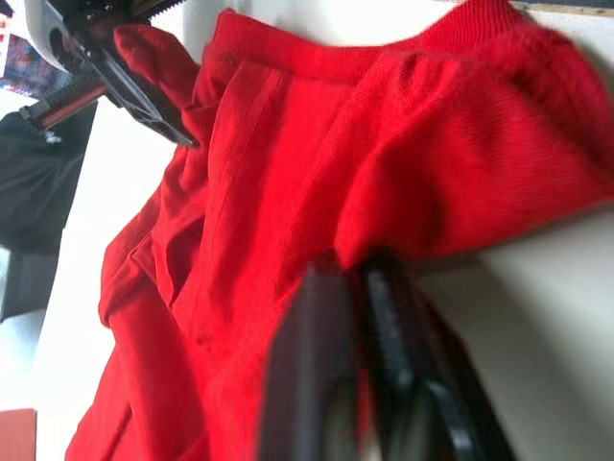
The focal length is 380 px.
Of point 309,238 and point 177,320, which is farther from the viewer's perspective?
point 177,320

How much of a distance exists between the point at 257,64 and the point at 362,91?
0.219ft

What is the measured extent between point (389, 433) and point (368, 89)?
71 millimetres

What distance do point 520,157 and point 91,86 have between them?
0.207 metres

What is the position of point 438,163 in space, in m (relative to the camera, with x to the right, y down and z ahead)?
(0.027, -0.014, 0.078)

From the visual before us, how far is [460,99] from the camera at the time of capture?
0.072 m

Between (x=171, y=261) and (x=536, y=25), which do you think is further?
(x=171, y=261)

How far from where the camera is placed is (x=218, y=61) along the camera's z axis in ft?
0.502

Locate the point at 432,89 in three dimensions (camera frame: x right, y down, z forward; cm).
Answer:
(2.5, -2.8, 7.6)

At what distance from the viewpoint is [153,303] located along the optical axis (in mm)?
193

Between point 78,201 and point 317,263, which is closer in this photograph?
point 317,263

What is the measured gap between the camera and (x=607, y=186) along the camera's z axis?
6.5cm

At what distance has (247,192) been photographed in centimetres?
13.0

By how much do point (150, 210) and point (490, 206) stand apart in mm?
191

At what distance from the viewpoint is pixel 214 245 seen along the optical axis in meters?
0.130

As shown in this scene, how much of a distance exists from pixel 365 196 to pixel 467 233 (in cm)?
2.4

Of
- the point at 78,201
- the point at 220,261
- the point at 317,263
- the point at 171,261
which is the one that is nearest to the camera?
the point at 317,263

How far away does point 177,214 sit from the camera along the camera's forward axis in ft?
0.636

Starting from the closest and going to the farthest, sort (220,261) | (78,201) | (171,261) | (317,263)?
(317,263) < (220,261) < (171,261) < (78,201)

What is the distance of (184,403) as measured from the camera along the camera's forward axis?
0.155 metres

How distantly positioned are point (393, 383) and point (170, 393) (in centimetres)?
12.9

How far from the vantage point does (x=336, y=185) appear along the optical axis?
0.302 ft

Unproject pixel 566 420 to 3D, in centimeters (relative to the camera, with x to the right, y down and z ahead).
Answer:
(5.0, 3.6, 7.1)
